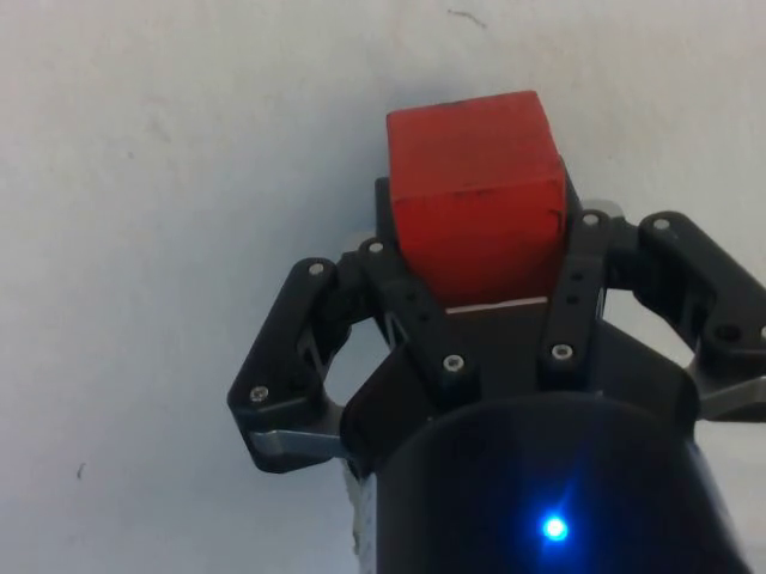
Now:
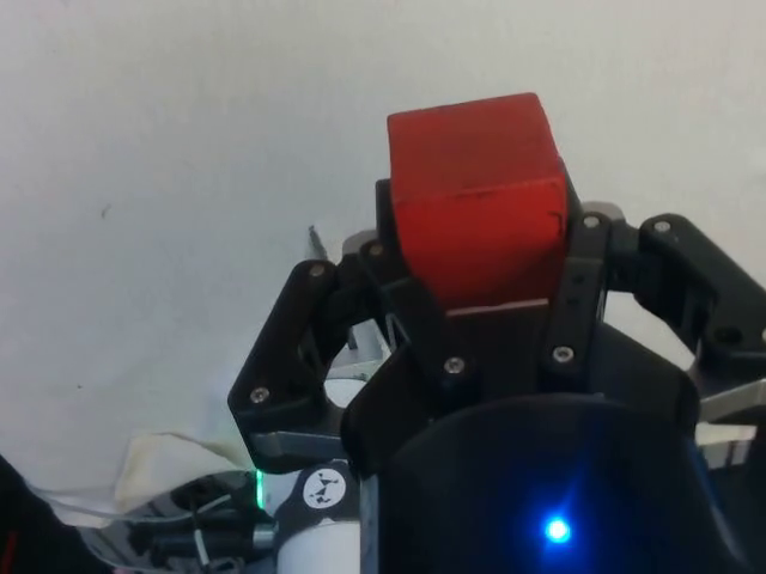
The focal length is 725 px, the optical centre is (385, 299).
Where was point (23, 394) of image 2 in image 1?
out of view
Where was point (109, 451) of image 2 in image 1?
out of view
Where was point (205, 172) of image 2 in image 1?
[185, 412]
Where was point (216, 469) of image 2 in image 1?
out of view
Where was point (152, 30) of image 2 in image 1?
[60, 273]
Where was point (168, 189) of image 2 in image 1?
[146, 437]
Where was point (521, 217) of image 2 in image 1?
moved
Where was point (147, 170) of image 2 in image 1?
[113, 423]
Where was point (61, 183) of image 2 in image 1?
[17, 455]
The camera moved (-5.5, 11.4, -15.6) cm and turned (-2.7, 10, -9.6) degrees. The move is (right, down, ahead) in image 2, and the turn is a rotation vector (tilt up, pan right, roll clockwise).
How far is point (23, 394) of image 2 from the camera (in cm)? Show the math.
In image 1: out of view, so can't triangulate
Depth by eye: about 69.3 cm
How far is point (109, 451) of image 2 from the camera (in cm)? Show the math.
In image 1: out of view, so can't triangulate
Depth by eye: about 76.6 cm
